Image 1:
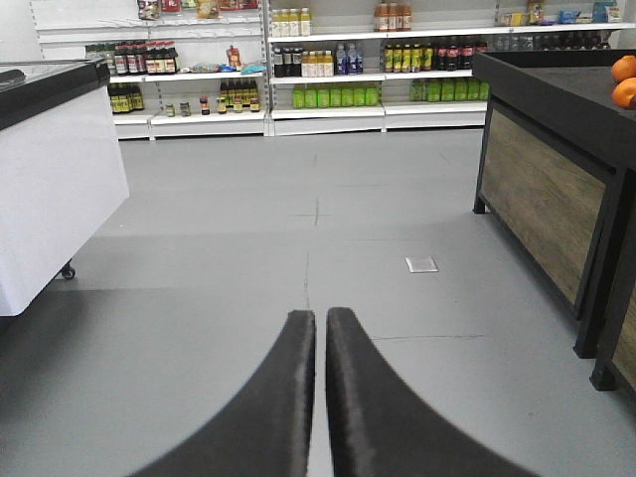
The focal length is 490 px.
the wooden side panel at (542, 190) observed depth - 1.70m
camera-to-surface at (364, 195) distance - 2.74m
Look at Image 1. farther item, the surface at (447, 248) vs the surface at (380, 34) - The surface at (380, 34)
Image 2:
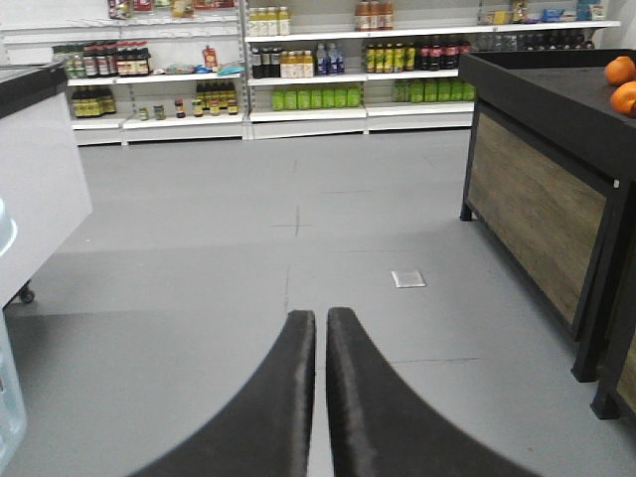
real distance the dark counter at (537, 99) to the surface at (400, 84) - 2.64m
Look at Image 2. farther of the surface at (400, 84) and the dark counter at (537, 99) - The surface at (400, 84)
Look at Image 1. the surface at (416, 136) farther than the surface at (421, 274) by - 1.83m
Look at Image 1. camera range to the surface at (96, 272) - 2.07m
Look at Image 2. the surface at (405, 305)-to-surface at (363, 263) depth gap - 0.28m
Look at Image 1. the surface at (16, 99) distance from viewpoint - 1.23m
